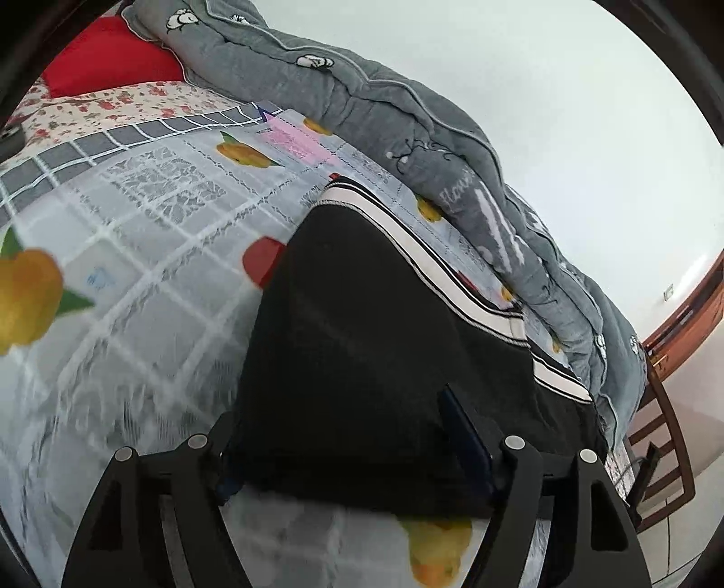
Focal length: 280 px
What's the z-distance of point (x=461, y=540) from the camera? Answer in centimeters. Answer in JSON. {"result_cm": 11.3}
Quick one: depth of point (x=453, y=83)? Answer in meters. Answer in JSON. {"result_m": 0.521}
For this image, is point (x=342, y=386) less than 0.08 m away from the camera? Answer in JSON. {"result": false}
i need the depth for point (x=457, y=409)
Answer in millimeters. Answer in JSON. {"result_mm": 93}
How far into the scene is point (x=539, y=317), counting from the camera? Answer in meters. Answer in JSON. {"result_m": 0.575}
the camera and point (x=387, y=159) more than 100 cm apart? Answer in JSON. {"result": false}
